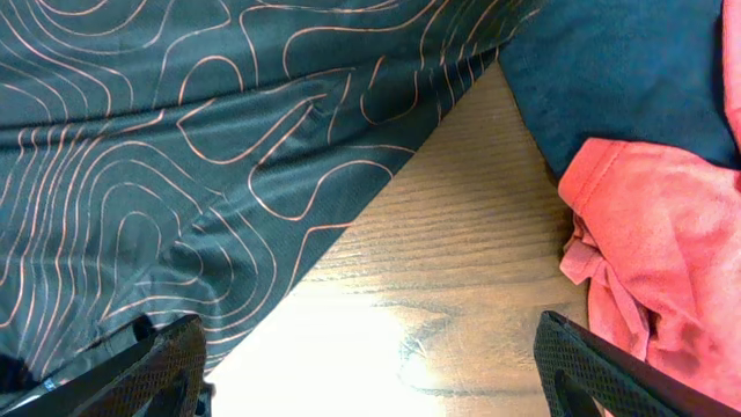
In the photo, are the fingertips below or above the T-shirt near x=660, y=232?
below

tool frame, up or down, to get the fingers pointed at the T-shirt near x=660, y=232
down

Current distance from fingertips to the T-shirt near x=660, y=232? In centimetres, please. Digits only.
18.6

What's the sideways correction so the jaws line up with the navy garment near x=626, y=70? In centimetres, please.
15.8 right

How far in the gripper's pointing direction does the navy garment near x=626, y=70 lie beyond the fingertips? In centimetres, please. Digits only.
17.2

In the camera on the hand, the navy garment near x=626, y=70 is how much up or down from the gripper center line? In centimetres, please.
5.3 up

